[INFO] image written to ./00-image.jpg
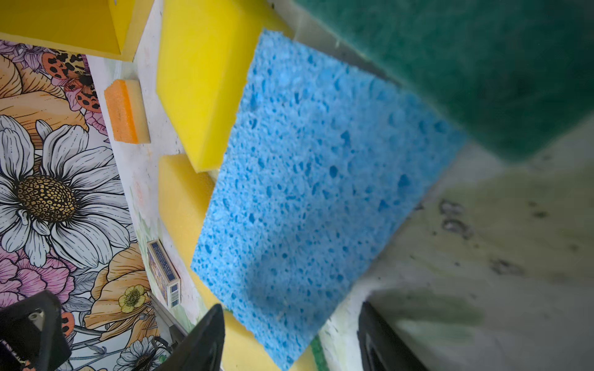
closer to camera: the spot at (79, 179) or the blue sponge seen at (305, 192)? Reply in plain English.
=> Comparing how far the spot at (79, 179) and the blue sponge seen at (305, 192) are from the camera, the nearer is the blue sponge seen at (305, 192).
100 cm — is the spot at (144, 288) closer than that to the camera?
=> Yes
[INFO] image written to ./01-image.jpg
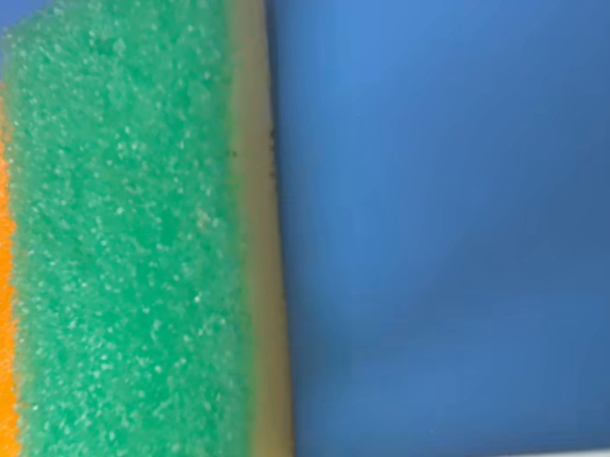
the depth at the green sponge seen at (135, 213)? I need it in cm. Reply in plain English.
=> The z-distance from the camera to the green sponge seen at (135, 213) is 12.5 cm.
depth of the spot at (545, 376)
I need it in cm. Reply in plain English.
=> Along the camera's viewing axis, the spot at (545, 376) is 9.4 cm out.
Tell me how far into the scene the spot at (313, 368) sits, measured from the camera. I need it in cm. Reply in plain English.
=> The picture puts the spot at (313, 368) at a depth of 11.9 cm.
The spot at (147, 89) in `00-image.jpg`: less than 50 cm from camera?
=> Yes
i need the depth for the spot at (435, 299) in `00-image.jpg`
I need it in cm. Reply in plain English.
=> The spot at (435, 299) in `00-image.jpg` sits 7.4 cm from the camera.
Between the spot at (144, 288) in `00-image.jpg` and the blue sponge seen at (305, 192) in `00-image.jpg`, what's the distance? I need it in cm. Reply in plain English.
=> Going straight from the spot at (144, 288) in `00-image.jpg` to the blue sponge seen at (305, 192) in `00-image.jpg` covers 68.2 cm.
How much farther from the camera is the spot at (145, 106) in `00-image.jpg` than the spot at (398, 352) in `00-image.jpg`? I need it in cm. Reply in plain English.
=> Relative to the camera, the spot at (145, 106) in `00-image.jpg` is deeper than the spot at (398, 352) in `00-image.jpg` by 19.0 cm.
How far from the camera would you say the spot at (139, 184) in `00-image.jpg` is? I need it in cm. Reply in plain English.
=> The camera is separated from the spot at (139, 184) in `00-image.jpg` by 37.0 cm.
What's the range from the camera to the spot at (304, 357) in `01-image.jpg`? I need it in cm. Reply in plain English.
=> The camera is separated from the spot at (304, 357) in `01-image.jpg` by 12.1 cm.
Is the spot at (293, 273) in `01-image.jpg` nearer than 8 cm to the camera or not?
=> No
